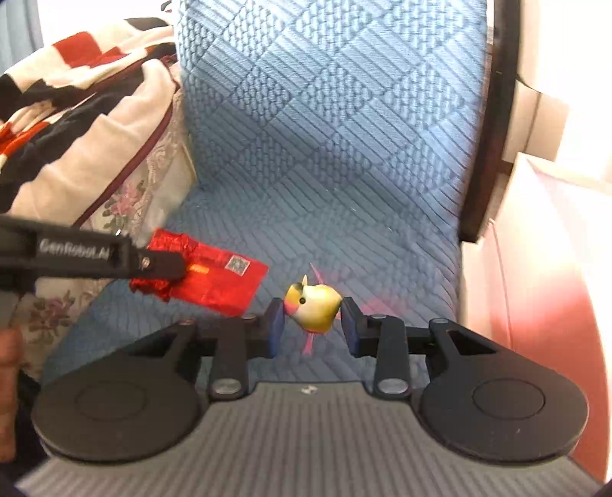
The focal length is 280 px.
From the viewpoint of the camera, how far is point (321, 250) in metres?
0.292

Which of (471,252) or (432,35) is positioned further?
(471,252)

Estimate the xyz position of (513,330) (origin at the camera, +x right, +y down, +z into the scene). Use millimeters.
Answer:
(156, 72, 169)

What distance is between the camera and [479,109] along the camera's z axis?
214 mm

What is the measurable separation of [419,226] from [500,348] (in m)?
0.250

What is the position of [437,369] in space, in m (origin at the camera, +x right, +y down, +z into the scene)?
(0.037, 0.039, 0.071)

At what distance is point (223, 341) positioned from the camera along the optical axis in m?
0.076

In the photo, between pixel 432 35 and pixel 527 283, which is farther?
pixel 432 35

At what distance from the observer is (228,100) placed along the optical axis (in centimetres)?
31.0

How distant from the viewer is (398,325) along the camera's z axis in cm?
8.9

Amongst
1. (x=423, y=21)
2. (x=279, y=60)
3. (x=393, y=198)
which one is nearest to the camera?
(x=423, y=21)

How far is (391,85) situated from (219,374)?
0.275 metres

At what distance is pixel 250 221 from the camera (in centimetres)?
33.5

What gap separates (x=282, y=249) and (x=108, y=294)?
20.8 cm

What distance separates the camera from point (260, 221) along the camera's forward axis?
1.094ft

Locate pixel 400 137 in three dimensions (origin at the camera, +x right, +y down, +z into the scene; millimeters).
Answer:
(93, -104, 271)

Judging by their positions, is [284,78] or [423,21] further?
[284,78]

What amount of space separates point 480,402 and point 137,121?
375mm

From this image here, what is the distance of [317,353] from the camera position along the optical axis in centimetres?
21.0

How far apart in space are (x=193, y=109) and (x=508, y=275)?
39.8 cm

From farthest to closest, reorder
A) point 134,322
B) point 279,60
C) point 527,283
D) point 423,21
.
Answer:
point 279,60, point 134,322, point 423,21, point 527,283

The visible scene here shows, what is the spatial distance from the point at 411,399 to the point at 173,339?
0.070 metres

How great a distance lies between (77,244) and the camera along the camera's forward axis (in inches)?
3.29
